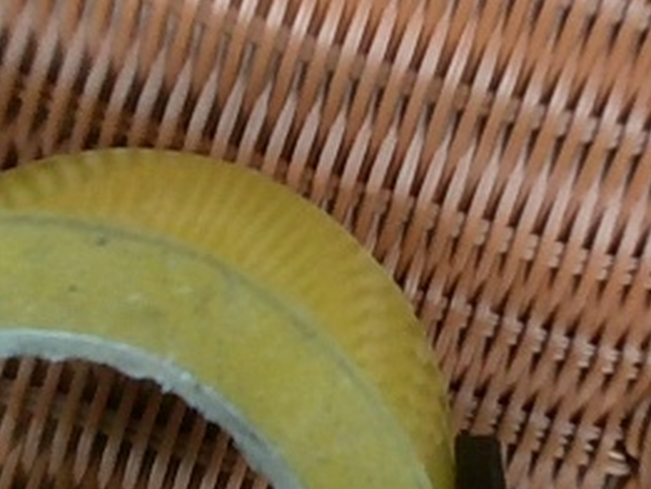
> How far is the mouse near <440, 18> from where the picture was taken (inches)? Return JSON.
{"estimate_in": null}
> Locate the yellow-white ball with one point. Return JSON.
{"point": null}
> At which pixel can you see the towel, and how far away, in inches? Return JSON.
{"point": null, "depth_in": null}
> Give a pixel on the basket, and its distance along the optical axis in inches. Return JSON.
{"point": [485, 11], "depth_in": 7.0}
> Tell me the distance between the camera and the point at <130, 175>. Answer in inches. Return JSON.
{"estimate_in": 5.3}
